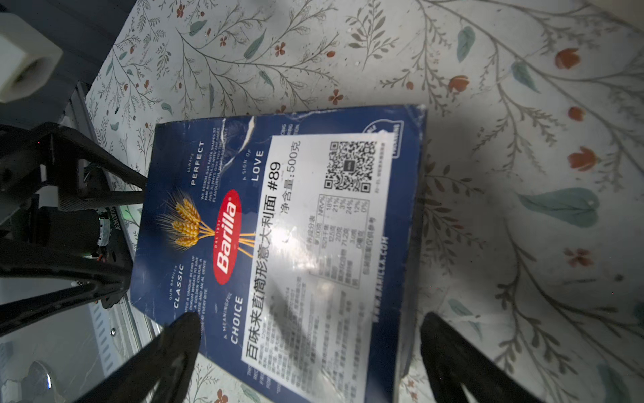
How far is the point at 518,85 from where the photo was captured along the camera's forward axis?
139 mm

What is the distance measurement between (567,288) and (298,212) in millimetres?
149

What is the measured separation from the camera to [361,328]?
0.303 feet

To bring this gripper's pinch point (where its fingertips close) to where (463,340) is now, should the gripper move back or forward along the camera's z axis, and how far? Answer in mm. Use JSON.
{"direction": "back", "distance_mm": 19}

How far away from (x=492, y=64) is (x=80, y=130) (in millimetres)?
611

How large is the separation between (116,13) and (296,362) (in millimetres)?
593

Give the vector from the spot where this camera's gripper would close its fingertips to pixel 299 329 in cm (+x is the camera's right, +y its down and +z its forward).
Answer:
(-0.4, 0.8, 1.1)

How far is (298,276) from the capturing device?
0.107 meters

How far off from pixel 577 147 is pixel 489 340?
113mm

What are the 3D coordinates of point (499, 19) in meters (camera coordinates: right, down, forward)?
(0.123, -0.107, 0.146)

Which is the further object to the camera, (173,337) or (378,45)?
(378,45)

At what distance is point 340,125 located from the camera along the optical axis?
0.352ft

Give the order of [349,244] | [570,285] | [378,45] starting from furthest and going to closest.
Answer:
1. [378,45]
2. [570,285]
3. [349,244]

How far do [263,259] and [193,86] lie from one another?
255 mm

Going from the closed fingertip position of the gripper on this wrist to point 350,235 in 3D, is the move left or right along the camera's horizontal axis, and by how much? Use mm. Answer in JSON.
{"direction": "right", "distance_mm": 18}

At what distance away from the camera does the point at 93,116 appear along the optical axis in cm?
39.2

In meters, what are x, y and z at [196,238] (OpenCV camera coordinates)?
(-0.074, 0.026, 0.146)

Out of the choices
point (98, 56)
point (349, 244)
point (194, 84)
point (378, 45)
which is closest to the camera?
point (349, 244)

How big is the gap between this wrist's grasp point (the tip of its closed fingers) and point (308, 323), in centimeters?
1.0

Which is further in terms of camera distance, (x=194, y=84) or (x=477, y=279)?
(x=194, y=84)

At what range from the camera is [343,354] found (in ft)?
0.312

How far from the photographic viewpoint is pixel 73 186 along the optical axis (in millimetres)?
188

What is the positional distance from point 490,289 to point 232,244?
0.155 meters

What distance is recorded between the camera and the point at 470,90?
0.150 m

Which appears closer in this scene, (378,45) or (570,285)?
(570,285)

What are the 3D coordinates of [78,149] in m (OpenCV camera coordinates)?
(-0.184, -0.034, 0.179)

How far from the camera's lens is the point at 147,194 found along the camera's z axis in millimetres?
181
